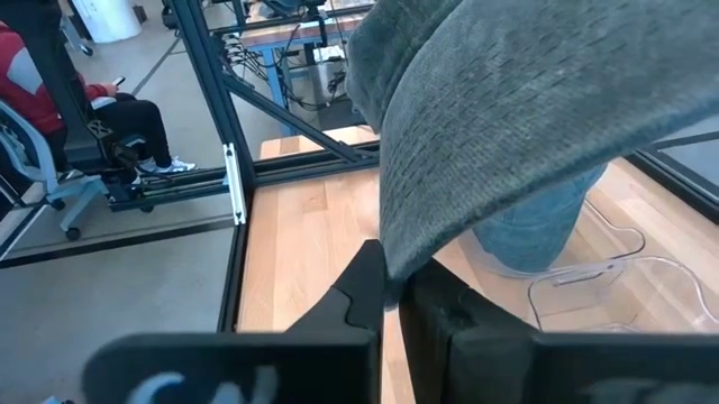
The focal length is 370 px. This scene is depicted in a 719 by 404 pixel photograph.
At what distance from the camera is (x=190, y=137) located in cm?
286.5

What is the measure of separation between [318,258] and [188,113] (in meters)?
3.109

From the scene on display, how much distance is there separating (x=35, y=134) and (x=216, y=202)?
3.957ft

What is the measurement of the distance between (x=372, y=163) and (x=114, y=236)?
1.890 meters

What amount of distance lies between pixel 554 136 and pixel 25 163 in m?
3.146

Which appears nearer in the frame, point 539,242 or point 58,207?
point 539,242

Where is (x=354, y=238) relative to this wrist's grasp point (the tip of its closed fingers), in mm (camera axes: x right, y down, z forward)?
(-15, 40, 503)

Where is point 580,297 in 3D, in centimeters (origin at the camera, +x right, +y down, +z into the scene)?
(29.2, 12.4, 47.6)

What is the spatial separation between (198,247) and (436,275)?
6.486 ft

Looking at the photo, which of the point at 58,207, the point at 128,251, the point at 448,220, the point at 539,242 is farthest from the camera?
the point at 58,207

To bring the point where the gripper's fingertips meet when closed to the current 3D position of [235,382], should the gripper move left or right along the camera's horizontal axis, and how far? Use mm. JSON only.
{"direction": "left", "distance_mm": 23}

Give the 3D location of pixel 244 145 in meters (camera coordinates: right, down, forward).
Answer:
(-0.226, -0.117, 0.731)

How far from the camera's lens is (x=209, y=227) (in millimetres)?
1977

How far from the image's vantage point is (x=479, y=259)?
1.787 feet

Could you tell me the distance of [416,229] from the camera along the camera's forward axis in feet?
0.298

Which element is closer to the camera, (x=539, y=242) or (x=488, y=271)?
(x=539, y=242)

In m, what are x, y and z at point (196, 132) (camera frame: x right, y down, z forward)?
(-1.285, -0.563, 2.906)

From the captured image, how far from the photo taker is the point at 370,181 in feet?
2.397

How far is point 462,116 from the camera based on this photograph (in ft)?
0.297

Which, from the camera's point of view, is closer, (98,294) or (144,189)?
(144,189)

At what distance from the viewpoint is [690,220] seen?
556 millimetres

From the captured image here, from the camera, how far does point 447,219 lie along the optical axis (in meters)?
0.083

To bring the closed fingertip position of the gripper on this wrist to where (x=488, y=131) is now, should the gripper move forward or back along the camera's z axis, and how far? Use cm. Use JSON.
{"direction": "back", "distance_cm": 2.5}

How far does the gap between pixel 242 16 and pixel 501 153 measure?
241.2 centimetres

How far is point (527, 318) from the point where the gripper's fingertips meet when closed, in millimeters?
431

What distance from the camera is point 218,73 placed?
0.633 metres

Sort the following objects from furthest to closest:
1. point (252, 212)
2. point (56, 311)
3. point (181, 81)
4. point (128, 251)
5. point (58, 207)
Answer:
point (181, 81) > point (58, 207) > point (128, 251) > point (56, 311) > point (252, 212)
